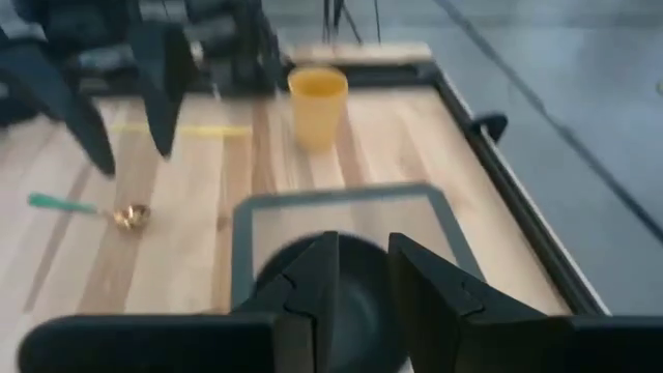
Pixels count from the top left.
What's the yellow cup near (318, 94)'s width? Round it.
0.07 meters

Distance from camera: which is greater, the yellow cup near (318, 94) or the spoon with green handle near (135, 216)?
the yellow cup

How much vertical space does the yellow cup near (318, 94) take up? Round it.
0.10 meters

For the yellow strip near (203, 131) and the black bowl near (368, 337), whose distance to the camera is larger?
the yellow strip

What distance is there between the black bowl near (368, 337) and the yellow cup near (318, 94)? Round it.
0.33 meters

